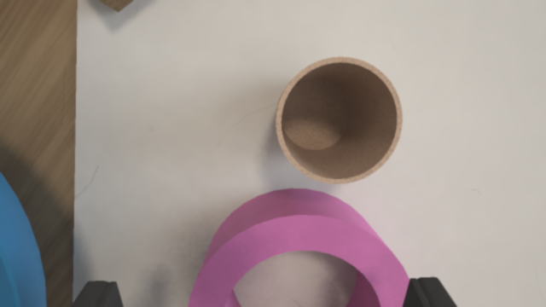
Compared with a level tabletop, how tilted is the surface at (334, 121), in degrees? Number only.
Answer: 0
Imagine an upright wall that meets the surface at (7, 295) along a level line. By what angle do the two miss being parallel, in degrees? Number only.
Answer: 90
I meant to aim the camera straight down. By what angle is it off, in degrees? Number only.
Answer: 9
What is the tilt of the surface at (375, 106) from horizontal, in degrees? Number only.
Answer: 88
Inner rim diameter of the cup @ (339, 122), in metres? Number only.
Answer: 0.044
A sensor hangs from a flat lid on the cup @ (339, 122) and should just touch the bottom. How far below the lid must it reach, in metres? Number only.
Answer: 0.062
